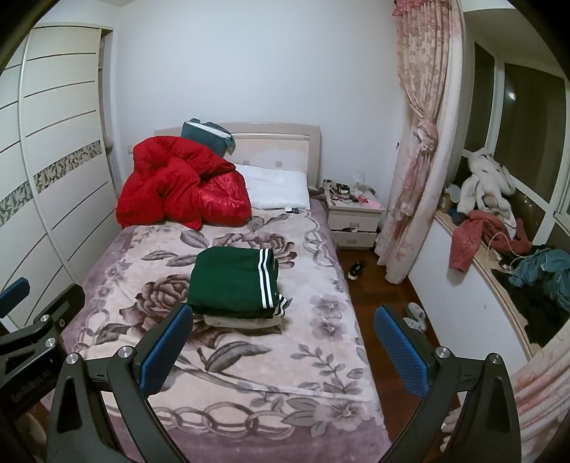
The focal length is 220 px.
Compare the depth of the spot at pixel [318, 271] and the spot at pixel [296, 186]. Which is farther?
Farther: the spot at pixel [296, 186]

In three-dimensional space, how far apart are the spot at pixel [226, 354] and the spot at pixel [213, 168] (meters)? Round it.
Approximately 1.1 m.

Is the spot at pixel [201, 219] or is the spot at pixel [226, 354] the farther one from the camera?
Probably the spot at pixel [201, 219].

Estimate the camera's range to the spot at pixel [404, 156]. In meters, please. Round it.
Estimated at 1.5 m.

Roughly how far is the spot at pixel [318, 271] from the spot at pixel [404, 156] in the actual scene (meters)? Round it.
Roughly 1.2 m in a straight line.

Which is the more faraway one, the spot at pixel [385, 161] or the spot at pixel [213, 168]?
The spot at pixel [385, 161] lies farther out.

